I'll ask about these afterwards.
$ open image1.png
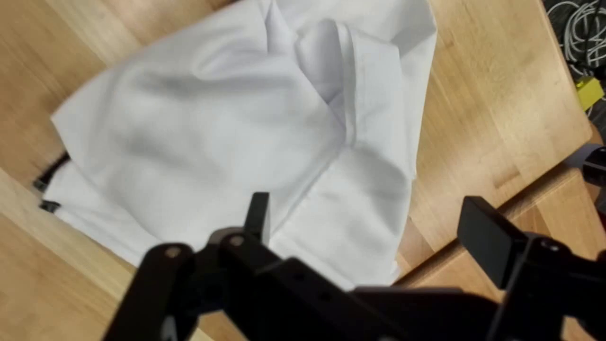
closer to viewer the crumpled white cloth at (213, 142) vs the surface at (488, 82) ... the crumpled white cloth at (213, 142)
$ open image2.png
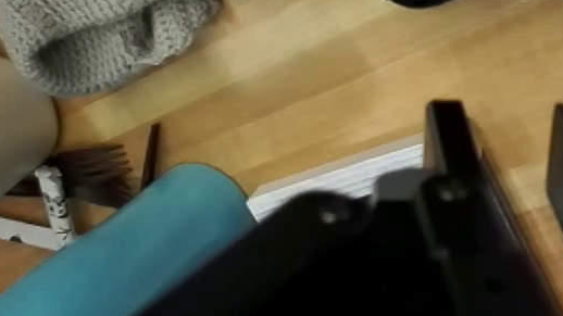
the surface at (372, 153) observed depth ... 435 millimetres
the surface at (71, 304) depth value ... 384 millimetres
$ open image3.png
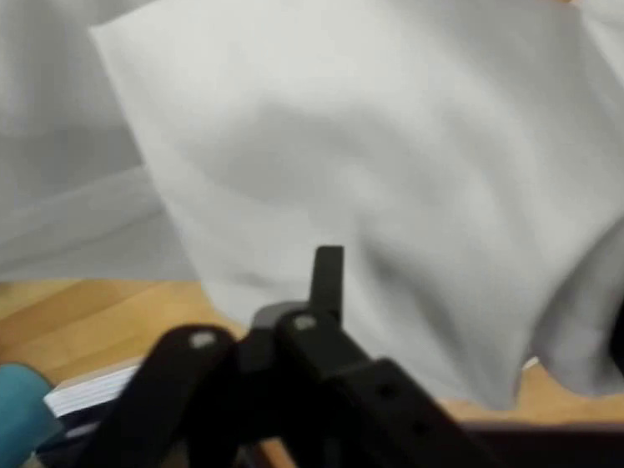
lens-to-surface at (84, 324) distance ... 455 millimetres
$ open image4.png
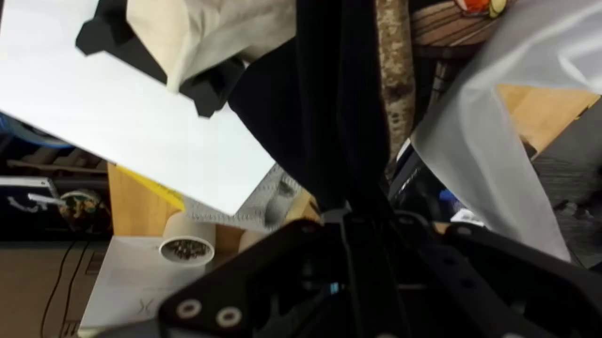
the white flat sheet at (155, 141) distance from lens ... 396 millimetres
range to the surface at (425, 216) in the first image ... 318 millimetres
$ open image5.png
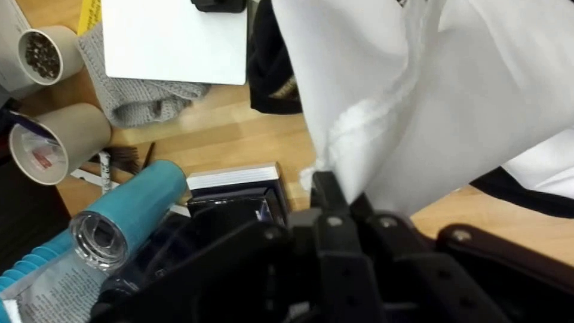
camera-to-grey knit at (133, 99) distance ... 600 millimetres
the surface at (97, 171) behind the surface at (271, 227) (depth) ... 588 millimetres
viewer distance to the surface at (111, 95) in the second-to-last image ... 365 millimetres
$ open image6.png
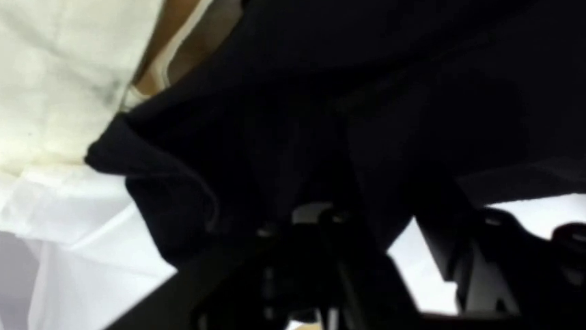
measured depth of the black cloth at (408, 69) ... 149 millimetres
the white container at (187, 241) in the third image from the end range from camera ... 528 millimetres
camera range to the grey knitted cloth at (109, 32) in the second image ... 458 millimetres
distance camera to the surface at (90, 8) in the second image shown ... 441 millimetres
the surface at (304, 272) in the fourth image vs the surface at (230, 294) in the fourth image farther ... the surface at (304, 272) in the fourth image
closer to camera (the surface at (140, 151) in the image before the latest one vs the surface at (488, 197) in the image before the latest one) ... the surface at (488, 197) in the image before the latest one
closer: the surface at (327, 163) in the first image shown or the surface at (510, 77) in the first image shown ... the surface at (327, 163) in the first image shown
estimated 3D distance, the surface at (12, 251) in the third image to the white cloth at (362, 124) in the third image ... 119 millimetres
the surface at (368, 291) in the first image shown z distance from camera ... 94 millimetres
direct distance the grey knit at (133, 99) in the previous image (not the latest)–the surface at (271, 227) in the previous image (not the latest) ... 536 millimetres
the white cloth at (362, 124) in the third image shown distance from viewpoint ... 136 millimetres
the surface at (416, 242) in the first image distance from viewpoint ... 327 millimetres
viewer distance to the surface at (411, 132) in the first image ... 253 millimetres
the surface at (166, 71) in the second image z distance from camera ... 486 millimetres
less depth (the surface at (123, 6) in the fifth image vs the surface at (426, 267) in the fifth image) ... the surface at (426, 267) in the fifth image
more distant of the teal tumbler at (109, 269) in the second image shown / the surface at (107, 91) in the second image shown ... the surface at (107, 91) in the second image shown
